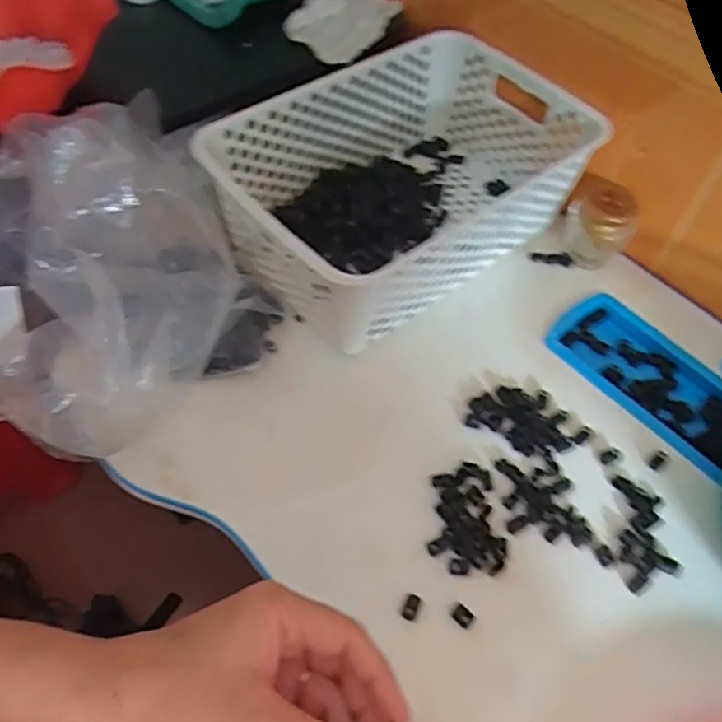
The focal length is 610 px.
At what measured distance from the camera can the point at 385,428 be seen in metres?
0.48

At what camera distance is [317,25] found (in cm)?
66.7

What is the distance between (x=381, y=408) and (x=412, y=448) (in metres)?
0.04

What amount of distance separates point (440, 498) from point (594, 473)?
0.401 feet

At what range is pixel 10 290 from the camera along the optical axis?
0.48m

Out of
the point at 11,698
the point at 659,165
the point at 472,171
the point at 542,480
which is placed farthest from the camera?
the point at 472,171

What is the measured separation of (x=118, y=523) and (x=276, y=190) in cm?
76.8

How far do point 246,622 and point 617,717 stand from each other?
0.25m

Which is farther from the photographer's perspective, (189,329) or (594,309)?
(594,309)

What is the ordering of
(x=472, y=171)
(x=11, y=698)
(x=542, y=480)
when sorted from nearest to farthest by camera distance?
1. (x=11, y=698)
2. (x=542, y=480)
3. (x=472, y=171)

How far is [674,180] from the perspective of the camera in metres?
0.56

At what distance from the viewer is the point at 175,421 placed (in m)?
0.47

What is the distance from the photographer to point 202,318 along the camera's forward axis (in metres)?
0.39

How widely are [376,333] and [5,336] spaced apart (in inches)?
11.48

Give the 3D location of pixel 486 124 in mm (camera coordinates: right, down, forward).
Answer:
(136, -255, 659)

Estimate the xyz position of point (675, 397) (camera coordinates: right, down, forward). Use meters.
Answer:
(0.273, 0.031, 0.530)

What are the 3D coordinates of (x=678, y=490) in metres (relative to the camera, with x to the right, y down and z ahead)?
(0.239, 0.097, 0.459)

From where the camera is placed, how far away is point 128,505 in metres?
1.09

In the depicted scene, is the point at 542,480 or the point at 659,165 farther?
the point at 659,165

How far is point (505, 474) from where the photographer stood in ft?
1.50

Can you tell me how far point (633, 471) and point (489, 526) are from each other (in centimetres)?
12.7

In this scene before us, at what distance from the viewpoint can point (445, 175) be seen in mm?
671

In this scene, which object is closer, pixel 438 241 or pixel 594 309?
pixel 438 241
